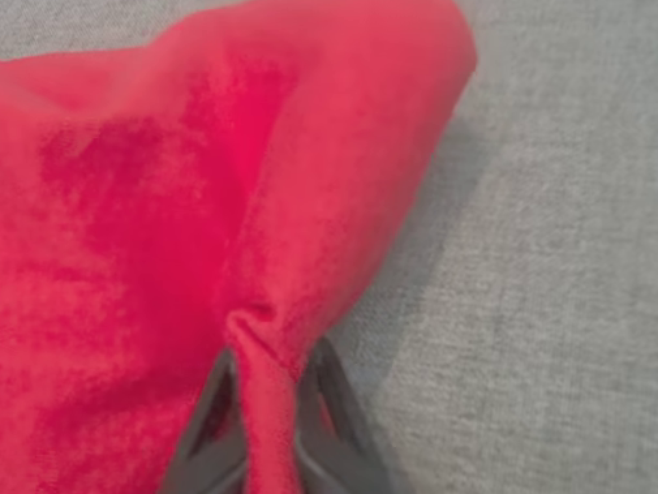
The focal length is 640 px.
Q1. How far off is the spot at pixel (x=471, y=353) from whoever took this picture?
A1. Roughly 94 millimeters.

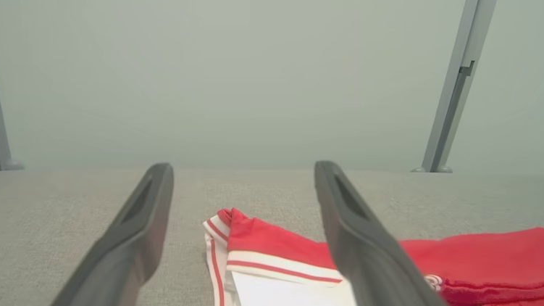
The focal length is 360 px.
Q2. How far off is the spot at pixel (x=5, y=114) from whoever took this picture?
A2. Roughly 708 millimeters.

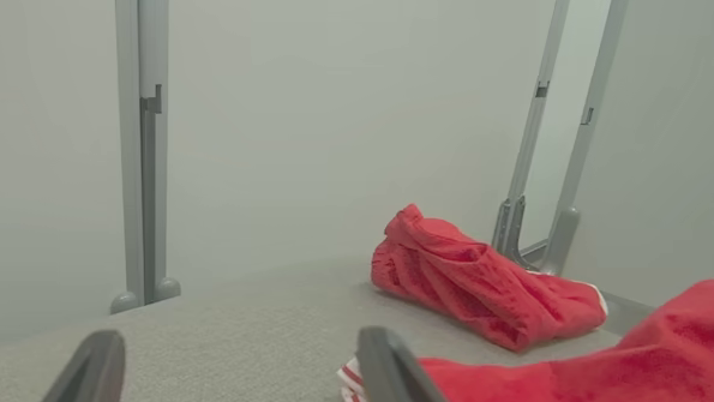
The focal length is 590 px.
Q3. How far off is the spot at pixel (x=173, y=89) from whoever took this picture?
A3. Roughly 744 millimeters.

